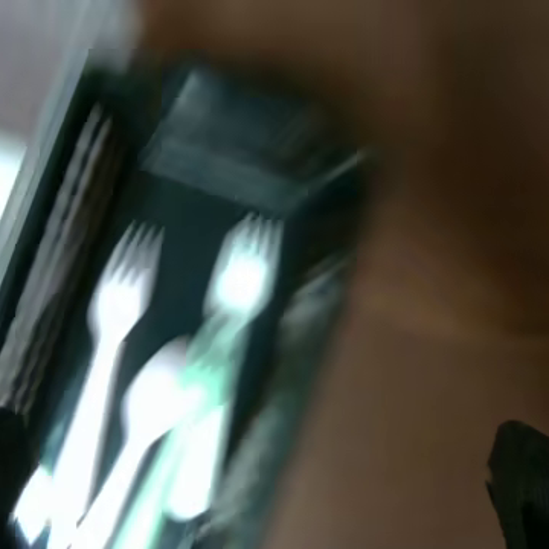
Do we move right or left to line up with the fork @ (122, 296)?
left

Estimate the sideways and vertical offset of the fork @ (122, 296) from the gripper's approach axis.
0.073m to the left; 0.053m down

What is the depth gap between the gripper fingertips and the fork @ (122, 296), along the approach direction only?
0.169m

